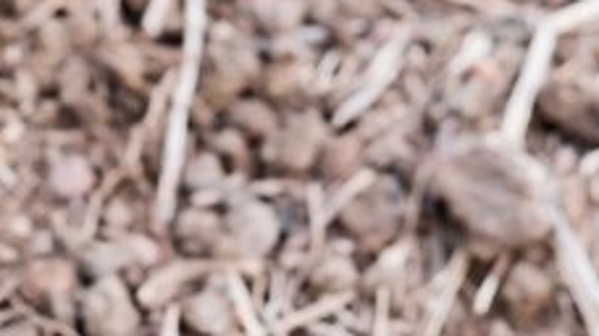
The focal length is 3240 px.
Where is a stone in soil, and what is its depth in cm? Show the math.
Position in the image: (492, 192)
Edges: (437, 156), (547, 232)
Span in the image = sqrt((547 - 437)**2 + (232 - 156)**2) = 134 px
Actual span ~ 2.6 cm
Distance from the camera = focal length * actual span / span in the image = 3240 * 2.6 / 134 = 62.9 cm
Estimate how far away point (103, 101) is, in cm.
65.4
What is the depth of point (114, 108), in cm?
65.6
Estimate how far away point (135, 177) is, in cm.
64.3
